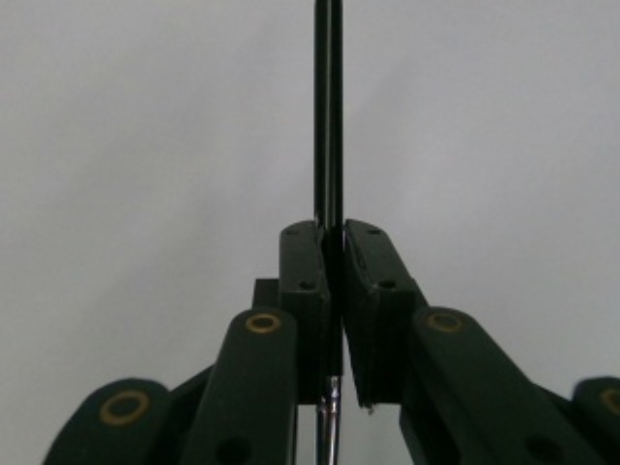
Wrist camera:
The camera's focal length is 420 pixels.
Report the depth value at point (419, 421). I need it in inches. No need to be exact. Around 3 inches.
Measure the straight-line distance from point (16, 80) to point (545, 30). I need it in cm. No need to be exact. Around 23 centimeters.
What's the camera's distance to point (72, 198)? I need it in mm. Around 164 millimeters.
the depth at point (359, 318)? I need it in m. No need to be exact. Around 0.08 meters.
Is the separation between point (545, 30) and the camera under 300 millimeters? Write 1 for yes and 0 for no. 1
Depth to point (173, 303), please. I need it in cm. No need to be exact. Around 16 centimeters.
